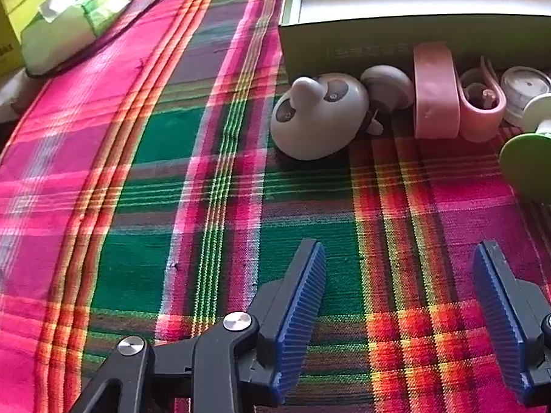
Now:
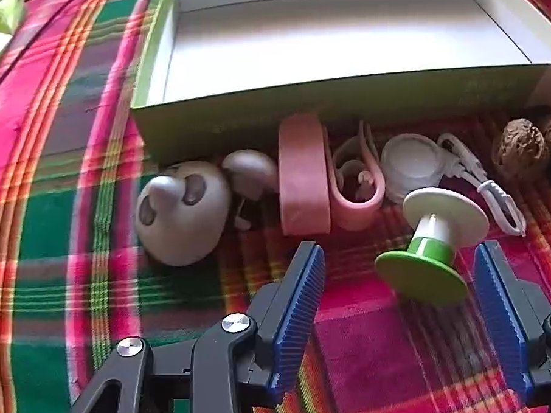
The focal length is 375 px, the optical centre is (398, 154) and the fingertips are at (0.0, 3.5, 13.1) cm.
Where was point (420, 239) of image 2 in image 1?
[543, 133]
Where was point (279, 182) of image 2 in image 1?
[415, 87]
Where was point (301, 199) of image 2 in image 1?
[435, 100]
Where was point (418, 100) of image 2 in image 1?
[530, 47]
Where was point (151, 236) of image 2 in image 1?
[286, 131]
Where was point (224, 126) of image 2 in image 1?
[361, 50]
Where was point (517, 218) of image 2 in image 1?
out of view
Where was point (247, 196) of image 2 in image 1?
[383, 102]
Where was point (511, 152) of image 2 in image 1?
out of view
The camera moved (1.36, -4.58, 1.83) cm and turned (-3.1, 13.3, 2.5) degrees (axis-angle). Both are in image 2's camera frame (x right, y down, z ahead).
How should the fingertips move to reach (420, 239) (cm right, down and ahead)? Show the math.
Match in image 1: (543, 133)
Lens distortion: small
Corrected for the turn = (543, 133) rotated by (3.1, -13.3, -2.5) degrees = (449, 110)
Parallax in y = 110 − 239 = -129 px
Pixels from centre = 110 − 154 = -44 px
Depth = (focal length × move down − pixels from centre × move ahead) ÷ parallax = (375 × (-4.58) − (-44) × 1.83) ÷ (-129) = (-1717.5 − (-80.52)) ÷ (-129) = -1636.98 ÷ (-129) = 12.7 cm
Right of the camera = (x − centre x) × depth ÷ focal length = (420 − 398) × 12.7 ÷ 375 = 0.7 cm
Down from the camera = (y − centre y) × depth ÷ focal length = (239 − 154) × 12.7 ÷ 375 = 2.9 cm
Offset = (right, down, depth) − fingertips = (0.7, 2.9, 12.7) − (0.0, 3.5, 13.1) = (0.7, -0.6, -0.4) cm
Would the fingertips close on that exact spot? yes
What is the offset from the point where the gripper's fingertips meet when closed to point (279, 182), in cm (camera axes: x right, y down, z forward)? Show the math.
Match in image 1: (415, 87)
Lens distortion: small
Corrected for the turn = (415, 87) rotated by (3.1, -13.3, -2.5) degrees = (323, 66)
Parallax in y = 66 − 182 = -116 px
Pixels from centre = 66 − 154 = -88 px
Depth = (focal length × move down − pixels from centre × move ahead) ÷ parallax = (375 × (-4.58) − (-88) × 1.83) ÷ (-116) = (-1717.5 − (-161.04)) ÷ (-116) = -1556.46 ÷ (-116) = 13.4 cm
Right of the camera = (x − centre x) × depth ÷ focal length = (279 − 398) × 13.4 ÷ 375 = -4.3 cm
Down from the camera = (y − centre y) × depth ÷ focal length = (182 − 154) × 13.4 ÷ 375 = 1.0 cm
Offset = (right, down, depth) − fingertips = (-4.3, 1.0, 13.4) − (0.0, 3.5, 13.1) = (-4.3, -2.5, 0.3) cm
Would the fingertips close on that exact spot? no
